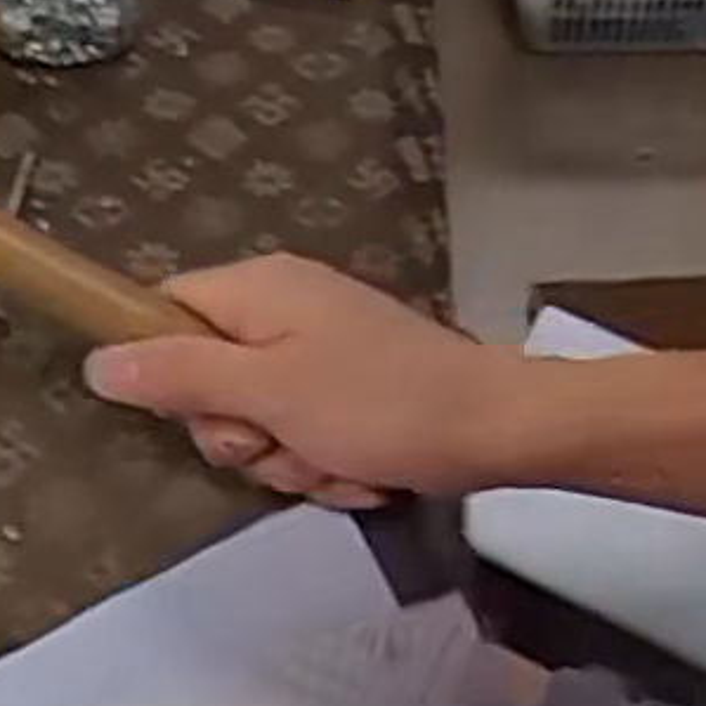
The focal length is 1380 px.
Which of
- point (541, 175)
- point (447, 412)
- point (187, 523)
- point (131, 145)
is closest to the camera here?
point (447, 412)

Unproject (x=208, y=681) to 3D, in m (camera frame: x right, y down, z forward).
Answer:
(-0.044, 0.100, 0.437)

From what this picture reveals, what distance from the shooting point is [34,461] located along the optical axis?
52.1 cm

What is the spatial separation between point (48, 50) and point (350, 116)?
14.5cm

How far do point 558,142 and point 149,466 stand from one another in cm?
122.9

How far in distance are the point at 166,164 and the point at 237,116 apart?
4.2 centimetres

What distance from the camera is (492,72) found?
5.433 ft

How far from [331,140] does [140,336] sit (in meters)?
0.188

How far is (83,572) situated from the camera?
49.6 cm

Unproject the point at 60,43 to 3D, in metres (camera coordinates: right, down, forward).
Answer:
(-0.135, -0.143, 0.637)

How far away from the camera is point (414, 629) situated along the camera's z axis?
1.515 ft

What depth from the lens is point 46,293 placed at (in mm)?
453

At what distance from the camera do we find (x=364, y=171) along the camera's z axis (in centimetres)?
59.8

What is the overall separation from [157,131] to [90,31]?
0.204 feet

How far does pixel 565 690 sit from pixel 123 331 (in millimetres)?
263

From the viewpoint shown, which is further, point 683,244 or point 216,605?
point 683,244

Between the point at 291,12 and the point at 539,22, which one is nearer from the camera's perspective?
the point at 291,12

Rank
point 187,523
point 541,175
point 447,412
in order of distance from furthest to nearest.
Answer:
point 541,175 → point 187,523 → point 447,412

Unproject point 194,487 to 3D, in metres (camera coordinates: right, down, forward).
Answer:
(-0.057, 0.048, 0.510)

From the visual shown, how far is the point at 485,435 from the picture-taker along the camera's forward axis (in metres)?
0.448

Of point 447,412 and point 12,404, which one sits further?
point 12,404

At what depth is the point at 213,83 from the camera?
2.090 feet

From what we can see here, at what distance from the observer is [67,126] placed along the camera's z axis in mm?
624
